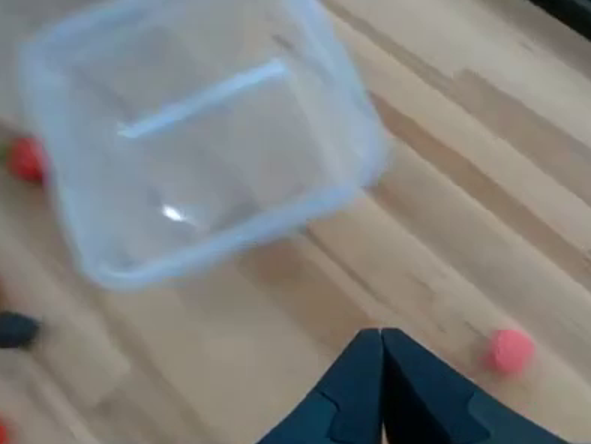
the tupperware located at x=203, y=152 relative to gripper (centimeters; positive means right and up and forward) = [-10.2, 1.2, 23.9]
